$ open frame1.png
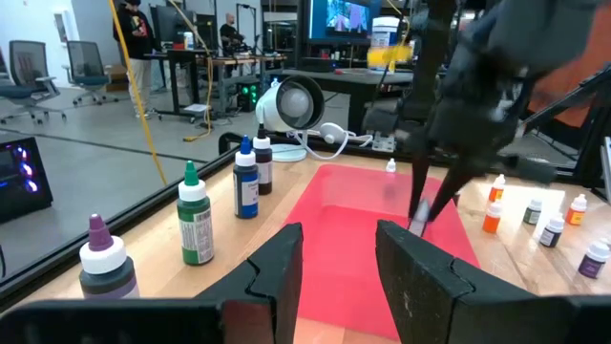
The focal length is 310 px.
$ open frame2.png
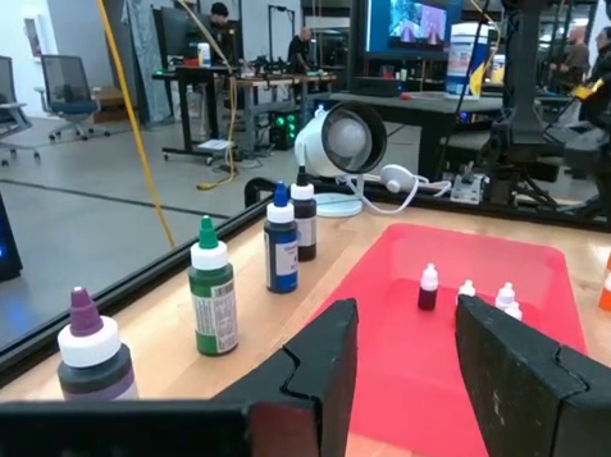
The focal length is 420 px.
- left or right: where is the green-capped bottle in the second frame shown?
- Left
